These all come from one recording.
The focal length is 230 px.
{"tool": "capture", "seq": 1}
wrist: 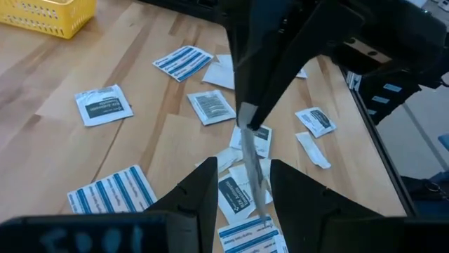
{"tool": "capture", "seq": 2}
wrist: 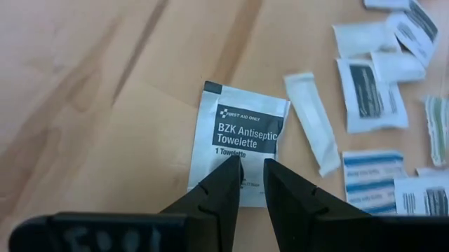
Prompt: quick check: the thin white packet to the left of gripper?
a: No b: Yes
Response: a

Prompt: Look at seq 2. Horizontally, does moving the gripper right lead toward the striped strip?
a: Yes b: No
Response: a

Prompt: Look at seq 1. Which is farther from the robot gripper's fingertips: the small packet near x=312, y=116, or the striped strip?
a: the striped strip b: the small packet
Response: b

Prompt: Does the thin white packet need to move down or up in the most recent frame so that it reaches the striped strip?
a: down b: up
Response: a

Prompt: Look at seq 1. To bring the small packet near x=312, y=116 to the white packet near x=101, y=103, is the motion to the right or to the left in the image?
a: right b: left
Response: b

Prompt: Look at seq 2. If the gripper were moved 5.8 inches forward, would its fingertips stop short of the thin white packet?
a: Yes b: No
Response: b

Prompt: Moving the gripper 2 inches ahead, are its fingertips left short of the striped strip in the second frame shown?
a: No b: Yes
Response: a

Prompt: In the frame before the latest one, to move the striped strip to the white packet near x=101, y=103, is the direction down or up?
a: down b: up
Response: b

